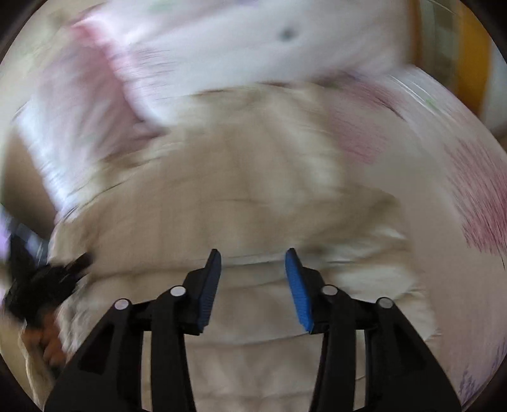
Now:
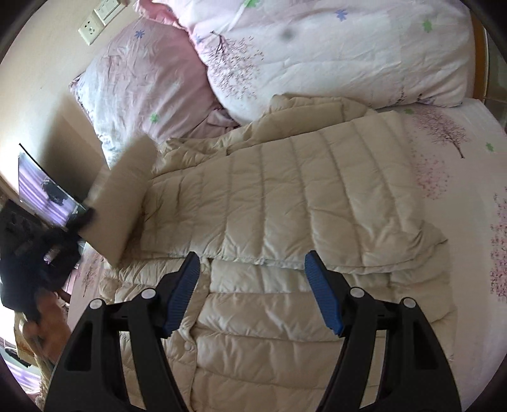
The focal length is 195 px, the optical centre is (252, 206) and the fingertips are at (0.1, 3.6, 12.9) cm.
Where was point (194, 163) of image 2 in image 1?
[124, 178]
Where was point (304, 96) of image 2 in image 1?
[219, 91]
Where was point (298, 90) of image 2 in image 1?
[219, 85]
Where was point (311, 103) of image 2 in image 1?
[220, 97]
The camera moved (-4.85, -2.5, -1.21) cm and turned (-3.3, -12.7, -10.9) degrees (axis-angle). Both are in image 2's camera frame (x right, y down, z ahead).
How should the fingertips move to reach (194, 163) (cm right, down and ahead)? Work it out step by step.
Same point in image 1: (124, 178)
Lens distortion: too large to triangulate
Depth ≈ 33.8 cm
Right of the camera ≈ -10.5 cm
Down from the camera ≈ -7.8 cm
From the fingertips = (right, down, depth) - fingertips = (-10.5, -7.8, 33.8) - (0.1, 3.6, 12.9) = (-10.6, -11.4, 20.9) cm
Is that point where the fingertips would close? no
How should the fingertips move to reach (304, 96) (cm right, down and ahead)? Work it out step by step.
Same point in image 1: (219, 91)
Lens distortion: too large to triangulate
Depth ≈ 25.9 cm
Right of the camera ≈ 8.2 cm
Down from the camera ≈ -16.9 cm
From the fingertips = (right, down, depth) - fingertips = (8.2, -16.9, 25.9) - (0.1, 3.6, 12.9) = (8.1, -20.5, 13.0) cm
Is that point where the fingertips would close? no
